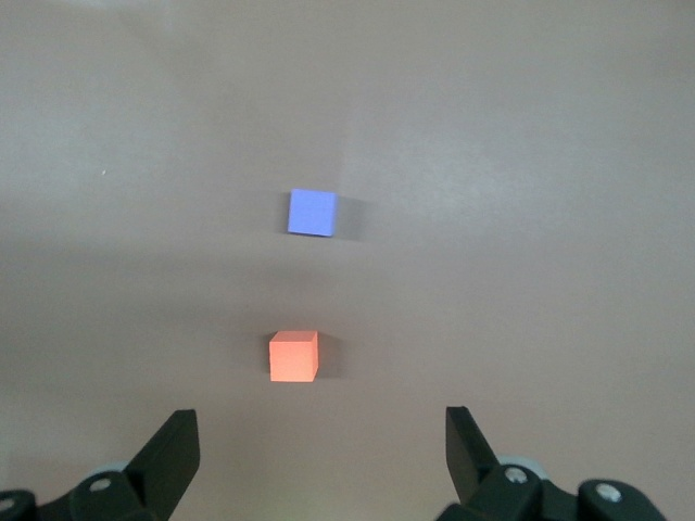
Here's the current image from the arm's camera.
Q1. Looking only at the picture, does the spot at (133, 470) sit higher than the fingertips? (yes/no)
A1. no

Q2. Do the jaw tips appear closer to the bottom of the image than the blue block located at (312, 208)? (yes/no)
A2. yes

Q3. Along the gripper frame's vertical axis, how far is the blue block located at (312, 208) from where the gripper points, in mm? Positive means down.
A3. -84

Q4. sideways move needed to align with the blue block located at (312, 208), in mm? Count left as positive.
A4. +37

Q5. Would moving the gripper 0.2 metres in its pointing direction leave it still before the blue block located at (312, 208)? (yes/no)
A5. yes

